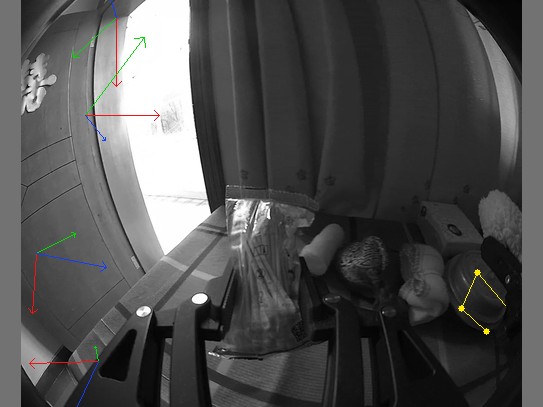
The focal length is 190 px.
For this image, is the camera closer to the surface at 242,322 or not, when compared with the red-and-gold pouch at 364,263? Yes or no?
yes

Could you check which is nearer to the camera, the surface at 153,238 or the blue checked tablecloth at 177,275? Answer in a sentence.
Pretty sure it's the blue checked tablecloth at 177,275.

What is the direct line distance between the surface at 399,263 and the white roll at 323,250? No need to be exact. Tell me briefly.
Looks like 99 mm.

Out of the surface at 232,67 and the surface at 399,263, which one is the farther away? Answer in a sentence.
My answer is the surface at 232,67.

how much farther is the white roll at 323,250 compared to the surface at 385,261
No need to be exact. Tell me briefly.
by 43 mm

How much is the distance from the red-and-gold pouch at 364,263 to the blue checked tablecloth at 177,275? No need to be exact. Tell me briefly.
Straight line: 228 mm.

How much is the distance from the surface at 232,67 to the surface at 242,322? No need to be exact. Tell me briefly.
Around 321 mm.

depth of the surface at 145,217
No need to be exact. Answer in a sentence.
It's about 1041 mm away.

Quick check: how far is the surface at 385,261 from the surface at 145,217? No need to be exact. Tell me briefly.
About 1245 mm apart.

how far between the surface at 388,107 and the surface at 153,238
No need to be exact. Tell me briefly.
Close to 1340 mm.

